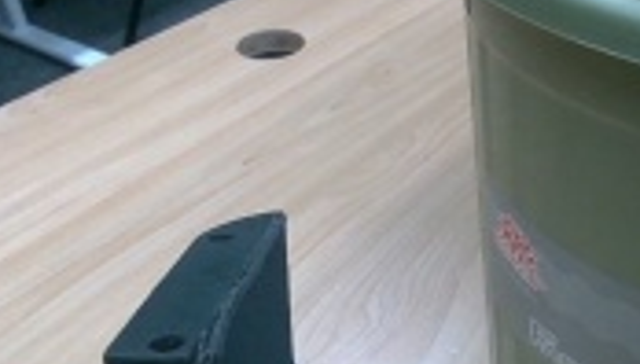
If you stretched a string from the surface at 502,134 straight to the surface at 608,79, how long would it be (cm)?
around 5.0 cm

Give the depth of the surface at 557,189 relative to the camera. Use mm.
around 200 mm

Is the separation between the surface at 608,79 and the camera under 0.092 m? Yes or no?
no

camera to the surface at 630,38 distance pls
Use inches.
around 5.9 in

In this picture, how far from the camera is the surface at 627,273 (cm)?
around 19.4 cm

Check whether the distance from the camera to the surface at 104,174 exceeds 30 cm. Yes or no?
yes

